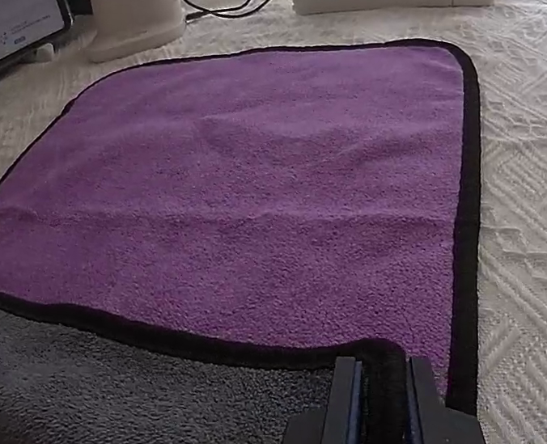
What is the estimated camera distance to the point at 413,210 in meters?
0.196

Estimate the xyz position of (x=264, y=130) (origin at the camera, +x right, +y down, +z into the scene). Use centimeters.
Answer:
(-0.6, -4.9, 27.0)

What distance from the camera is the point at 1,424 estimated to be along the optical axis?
5.90 inches

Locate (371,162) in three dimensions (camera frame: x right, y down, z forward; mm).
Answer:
(45, -27, 226)

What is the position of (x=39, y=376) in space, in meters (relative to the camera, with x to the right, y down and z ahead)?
(-0.088, 0.054, 0.163)

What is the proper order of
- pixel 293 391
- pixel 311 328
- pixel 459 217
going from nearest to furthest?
pixel 293 391 → pixel 311 328 → pixel 459 217

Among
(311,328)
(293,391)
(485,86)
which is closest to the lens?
(293,391)

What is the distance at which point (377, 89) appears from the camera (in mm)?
283

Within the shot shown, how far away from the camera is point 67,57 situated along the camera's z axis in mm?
503

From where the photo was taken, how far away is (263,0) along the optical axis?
0.505 metres

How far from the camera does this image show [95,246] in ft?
0.743

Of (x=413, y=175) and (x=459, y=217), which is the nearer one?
(x=459, y=217)

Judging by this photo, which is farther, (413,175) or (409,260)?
(413,175)

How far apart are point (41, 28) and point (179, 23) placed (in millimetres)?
192

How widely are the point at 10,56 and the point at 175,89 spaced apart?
12.25 inches

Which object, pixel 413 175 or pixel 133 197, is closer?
pixel 413 175

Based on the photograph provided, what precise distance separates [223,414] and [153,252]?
0.307 ft

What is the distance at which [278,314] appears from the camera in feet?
0.563

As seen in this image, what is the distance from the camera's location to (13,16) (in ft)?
1.654

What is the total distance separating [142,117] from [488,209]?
226 mm

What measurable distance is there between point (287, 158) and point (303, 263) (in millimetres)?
73

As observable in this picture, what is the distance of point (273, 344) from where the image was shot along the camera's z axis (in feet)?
0.531

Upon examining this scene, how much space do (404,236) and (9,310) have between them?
175 mm
